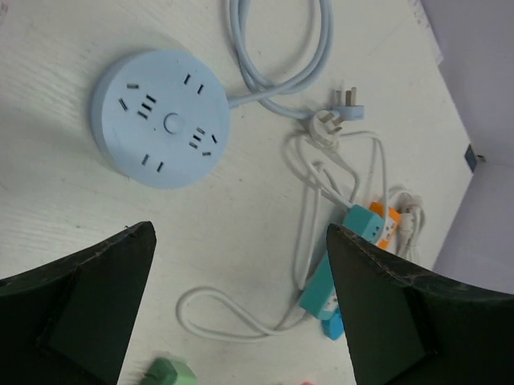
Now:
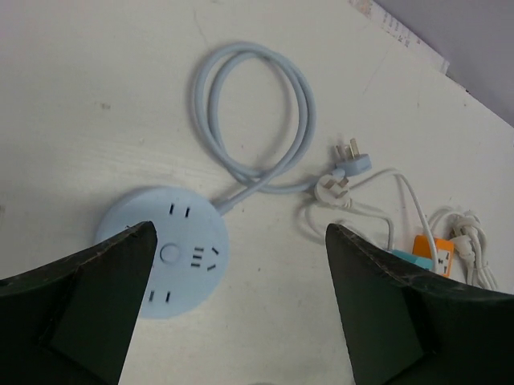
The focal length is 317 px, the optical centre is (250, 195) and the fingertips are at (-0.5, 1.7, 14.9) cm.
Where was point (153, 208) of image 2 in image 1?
[170, 70]
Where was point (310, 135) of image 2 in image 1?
[320, 69]
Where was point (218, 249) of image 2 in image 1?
[217, 139]
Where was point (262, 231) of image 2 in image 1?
[253, 144]
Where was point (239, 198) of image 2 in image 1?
[246, 99]
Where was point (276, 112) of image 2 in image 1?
[297, 34]
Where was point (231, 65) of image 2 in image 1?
out of view
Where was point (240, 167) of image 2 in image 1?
[253, 69]
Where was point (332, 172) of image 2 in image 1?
[329, 111]
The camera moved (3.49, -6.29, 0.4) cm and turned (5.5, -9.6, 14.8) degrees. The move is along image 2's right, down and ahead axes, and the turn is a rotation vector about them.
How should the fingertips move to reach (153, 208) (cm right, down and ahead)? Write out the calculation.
Match in image 1: (170, 70)
Lens distortion: small
Without the rotation = (170, 70) rotated by (-5.5, 9.6, -14.8) degrees = (202, 123)
Parallax in y = 123 − 208 = -85 px
Pixels from centre = 123 − 195 = -72 px
Depth = (focal length × move down − pixels from centre × move ahead) / parallax = (317 × (-6.29) − (-72) × 0.4) / (-85) = (-1993.93 − (-28.8)) / (-85) = -1965.13 / (-85) = 23.1 cm
Right of the camera = (x − centre x) × depth / focal length = (153 − 250) × 23.1 / 317 = -7.1 cm
Down from the camera = (y − centre y) × depth / focal length = (208 − 195) × 23.1 / 317 = 0.9 cm
From the fingertips = (right, down, depth) − fingertips = (-7.1, 0.9, 23.1) − (-0.5, 1.7, 14.9) = (-6.6, -0.8, 8.2) cm
Would closing now pinch that exact spot? no
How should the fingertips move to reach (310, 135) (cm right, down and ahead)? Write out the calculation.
Match in image 1: (320, 69)
Lens distortion: small
Without the rotation = (320, 69) rotated by (-5.5, 9.6, -14.8) degrees = (342, 78)
Parallax in y = 78 − 135 = -57 px
Pixels from centre = 78 − 195 = -117 px
Depth = (focal length × move down − pixels from centre × move ahead) / parallax = (317 × (-6.29) − (-117) × 0.4) / (-57) = (-1993.93 − (-46.8)) / (-57) = -1947.13 / (-57) = 34.2 cm
Right of the camera = (x − centre x) × depth / focal length = (310 − 250) × 34.2 / 317 = 6.5 cm
Down from the camera = (y − centre y) × depth / focal length = (135 − 195) × 34.2 / 317 = -6.5 cm
From the fingertips = (right, down, depth) − fingertips = (6.5, -6.5, 34.2) − (-0.5, 1.7, 14.9) = (7.0, -8.2, 19.3) cm
Would closing now pinch that exact spot? no
